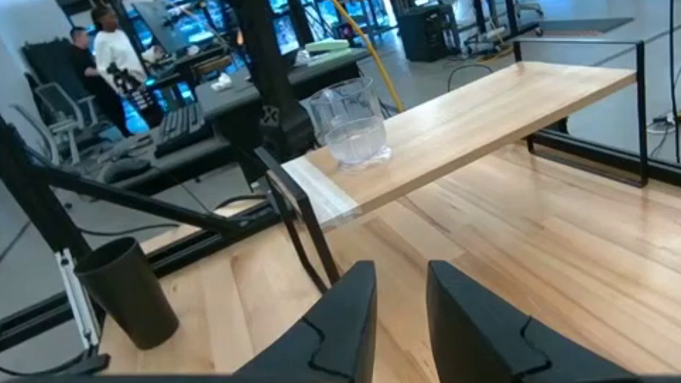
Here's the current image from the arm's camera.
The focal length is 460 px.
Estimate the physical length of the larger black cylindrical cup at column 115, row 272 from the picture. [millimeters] 143
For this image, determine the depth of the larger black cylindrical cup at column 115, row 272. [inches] 20.8
